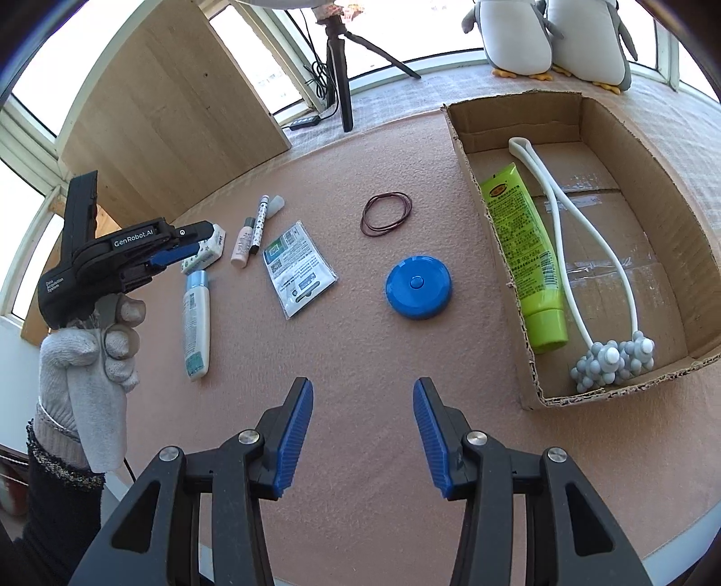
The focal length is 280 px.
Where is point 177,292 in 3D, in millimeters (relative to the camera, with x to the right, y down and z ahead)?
(-300, -34, 381)

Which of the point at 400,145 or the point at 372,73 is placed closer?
the point at 400,145

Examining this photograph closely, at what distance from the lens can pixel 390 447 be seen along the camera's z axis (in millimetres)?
178

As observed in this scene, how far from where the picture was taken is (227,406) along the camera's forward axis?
9.85 inches

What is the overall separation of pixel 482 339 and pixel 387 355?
7.0cm

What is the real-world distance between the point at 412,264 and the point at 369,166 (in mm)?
165

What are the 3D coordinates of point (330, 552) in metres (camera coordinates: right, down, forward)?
(-0.024, 0.187, 0.157)

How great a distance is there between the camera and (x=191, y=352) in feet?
0.885

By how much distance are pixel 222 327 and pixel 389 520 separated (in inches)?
10.37

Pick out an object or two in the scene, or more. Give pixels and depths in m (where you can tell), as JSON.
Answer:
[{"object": "cardboard box", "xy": [649, 148]}, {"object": "pink mat", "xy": [360, 450], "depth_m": 0.185}, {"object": "blue round case", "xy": [418, 286], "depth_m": 0.201}, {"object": "green tube", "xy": [525, 252], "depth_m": 0.163}, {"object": "white massage roller", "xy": [608, 358]}]

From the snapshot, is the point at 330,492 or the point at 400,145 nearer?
the point at 330,492

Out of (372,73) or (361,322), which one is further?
(372,73)

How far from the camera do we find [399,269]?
0.696 ft

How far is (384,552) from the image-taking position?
0.145m

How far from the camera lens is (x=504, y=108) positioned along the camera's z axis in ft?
0.618

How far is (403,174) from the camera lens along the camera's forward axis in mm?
270

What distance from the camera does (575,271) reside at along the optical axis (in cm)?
16.1

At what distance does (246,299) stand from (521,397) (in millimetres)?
281
